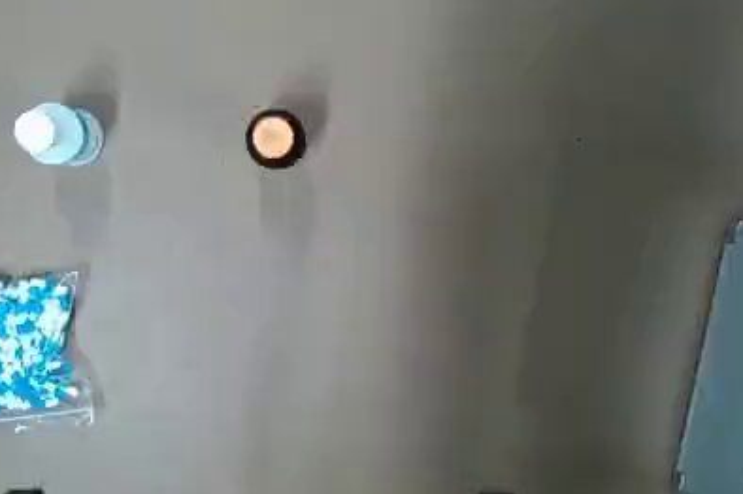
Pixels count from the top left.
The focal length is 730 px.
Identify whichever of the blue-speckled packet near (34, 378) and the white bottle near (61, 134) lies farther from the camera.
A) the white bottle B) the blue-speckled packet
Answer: B)
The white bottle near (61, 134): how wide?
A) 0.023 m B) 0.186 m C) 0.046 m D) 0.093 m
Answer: C)
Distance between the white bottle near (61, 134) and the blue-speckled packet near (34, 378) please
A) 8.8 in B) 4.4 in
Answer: A)
